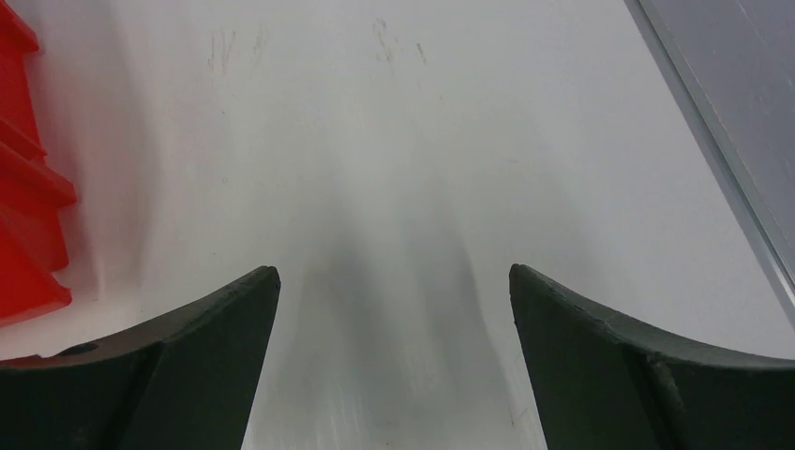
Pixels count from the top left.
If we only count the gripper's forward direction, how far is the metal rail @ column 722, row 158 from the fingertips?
Approx. 12.0 cm.

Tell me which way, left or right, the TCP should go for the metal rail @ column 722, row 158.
Easy: right.

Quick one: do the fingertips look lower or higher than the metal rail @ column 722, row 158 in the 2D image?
The fingertips are lower in the 2D image.

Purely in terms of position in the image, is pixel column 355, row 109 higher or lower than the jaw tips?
Pixel column 355, row 109 is higher in the image.

